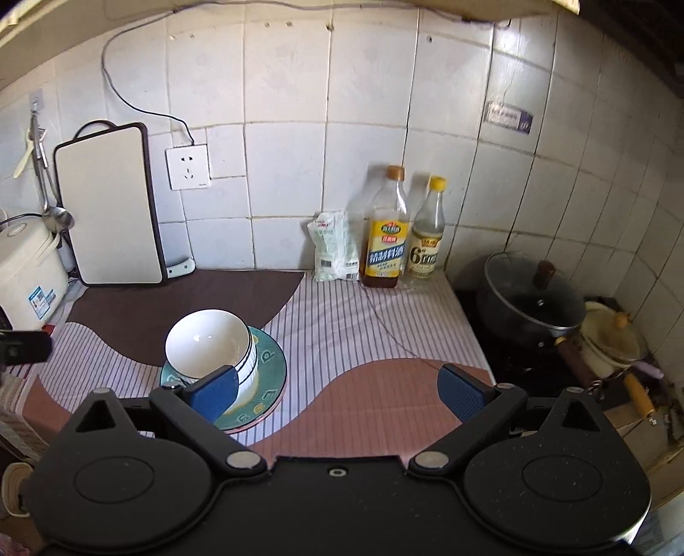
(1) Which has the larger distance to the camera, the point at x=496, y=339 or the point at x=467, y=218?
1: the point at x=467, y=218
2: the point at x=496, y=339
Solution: 1: the point at x=467, y=218
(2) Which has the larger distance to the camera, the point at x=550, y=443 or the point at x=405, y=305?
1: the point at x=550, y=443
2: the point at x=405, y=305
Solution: 2: the point at x=405, y=305
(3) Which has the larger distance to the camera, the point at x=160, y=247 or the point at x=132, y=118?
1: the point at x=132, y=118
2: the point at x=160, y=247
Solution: 2: the point at x=160, y=247
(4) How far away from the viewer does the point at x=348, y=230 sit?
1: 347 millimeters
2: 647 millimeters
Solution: 2: 647 millimeters
